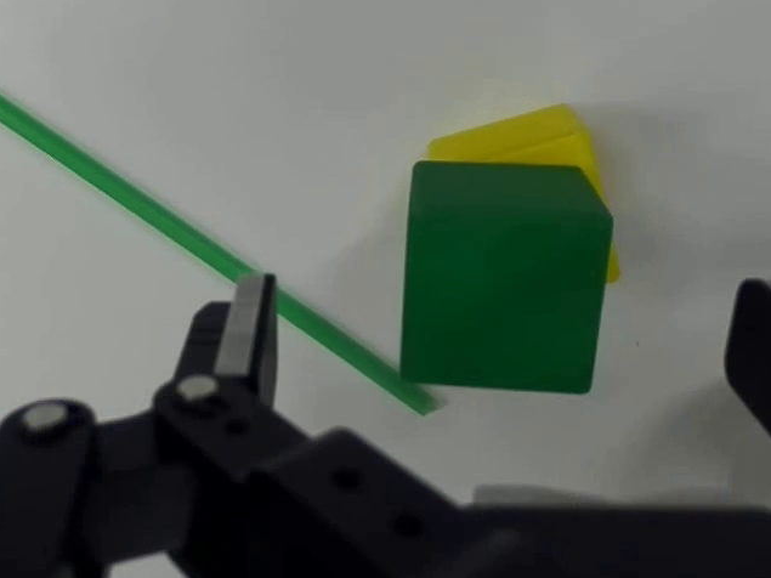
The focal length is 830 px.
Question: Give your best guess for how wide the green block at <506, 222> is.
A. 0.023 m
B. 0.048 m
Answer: B

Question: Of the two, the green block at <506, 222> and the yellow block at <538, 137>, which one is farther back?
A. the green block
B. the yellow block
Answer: B

